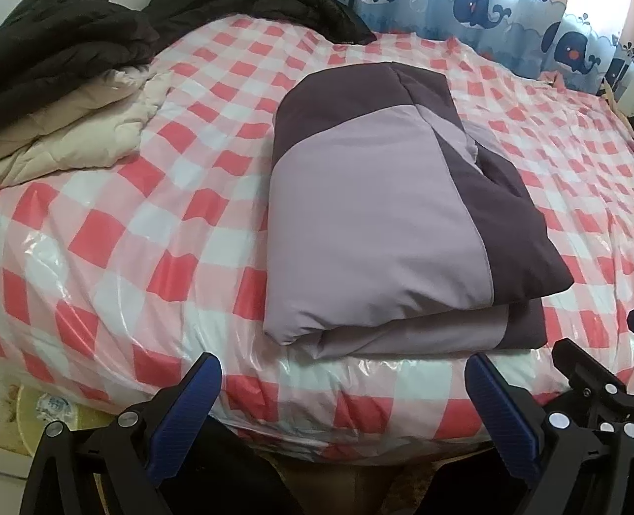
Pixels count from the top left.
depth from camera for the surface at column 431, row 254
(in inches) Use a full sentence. Seen from the camera, the surface at column 431, row 254 lies at a depth of 7.9 inches.
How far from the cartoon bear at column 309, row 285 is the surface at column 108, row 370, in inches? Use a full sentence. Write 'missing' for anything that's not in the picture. missing
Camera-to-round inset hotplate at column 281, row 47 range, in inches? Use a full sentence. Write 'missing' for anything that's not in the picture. missing
